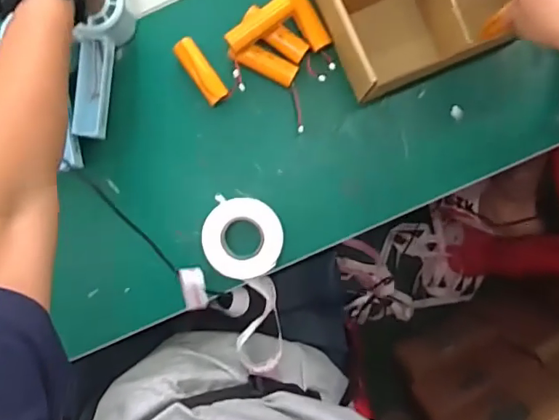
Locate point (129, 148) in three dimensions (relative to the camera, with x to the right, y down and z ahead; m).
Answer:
(-0.158, -0.065, 0.522)

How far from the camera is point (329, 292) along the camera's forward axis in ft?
2.12

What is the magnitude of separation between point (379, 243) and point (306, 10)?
86.4 cm

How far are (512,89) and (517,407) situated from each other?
0.54 metres

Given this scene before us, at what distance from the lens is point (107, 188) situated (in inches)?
20.30

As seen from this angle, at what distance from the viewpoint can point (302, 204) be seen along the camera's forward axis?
0.52 m

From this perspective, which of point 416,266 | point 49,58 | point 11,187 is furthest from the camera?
point 416,266

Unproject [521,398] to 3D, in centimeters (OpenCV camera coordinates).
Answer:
(38.3, 29.8, 83.1)

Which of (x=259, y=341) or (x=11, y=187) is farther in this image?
(x=259, y=341)

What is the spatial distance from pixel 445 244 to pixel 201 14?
941 mm

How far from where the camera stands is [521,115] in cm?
52.9

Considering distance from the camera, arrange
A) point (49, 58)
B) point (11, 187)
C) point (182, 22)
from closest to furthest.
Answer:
point (11, 187) → point (49, 58) → point (182, 22)

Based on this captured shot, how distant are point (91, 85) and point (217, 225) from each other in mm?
186

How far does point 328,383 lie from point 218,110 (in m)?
0.33

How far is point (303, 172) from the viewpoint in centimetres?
52.3

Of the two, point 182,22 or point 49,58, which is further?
point 182,22

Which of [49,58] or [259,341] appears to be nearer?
[49,58]

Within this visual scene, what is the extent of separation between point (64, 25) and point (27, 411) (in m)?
0.28

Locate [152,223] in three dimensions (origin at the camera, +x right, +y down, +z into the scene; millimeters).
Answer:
(-133, 14, 522)

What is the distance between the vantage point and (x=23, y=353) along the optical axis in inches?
10.44

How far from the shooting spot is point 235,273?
0.50m

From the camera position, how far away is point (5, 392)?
252mm

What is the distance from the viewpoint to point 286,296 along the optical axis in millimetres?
619
